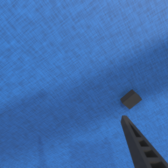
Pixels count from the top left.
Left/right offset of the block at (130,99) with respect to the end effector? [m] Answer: 0.097 metres to the right
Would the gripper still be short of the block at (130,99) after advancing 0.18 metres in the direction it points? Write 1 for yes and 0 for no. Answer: 0
